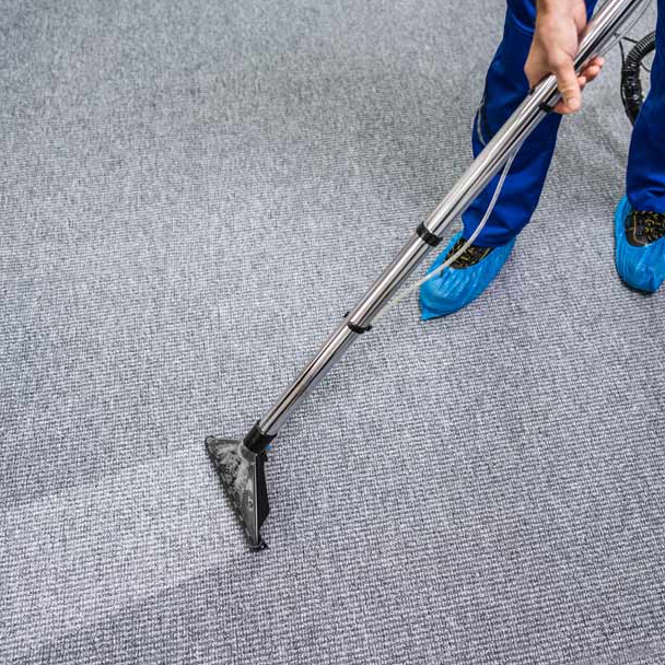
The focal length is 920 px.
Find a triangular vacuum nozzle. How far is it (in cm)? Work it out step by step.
Pixel: (242, 483)
Opposite edges: (223, 439), (264, 548)
Span in pixels = √((264 − 223)² + (548 − 439)²) = 116 px
True span ≈ 21.2 cm
Distance from the camera = focal length × true span ÷ span in pixels = 920 × 21.2 ÷ 116 = 168.1 cm
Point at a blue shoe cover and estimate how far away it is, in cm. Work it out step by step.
Pixel: (459, 282)
Opposite edges: (420, 308), (515, 237)
Span in pixels = √((515 − 420)² + (308 − 237)²) = 119 px
True span ≈ 25.0 cm
Distance from the camera = focal length × true span ÷ span in pixels = 920 × 25.0 ÷ 119 = 193.3 cm
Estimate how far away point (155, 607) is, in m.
1.598
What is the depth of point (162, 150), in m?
2.200
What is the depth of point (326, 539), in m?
1.683
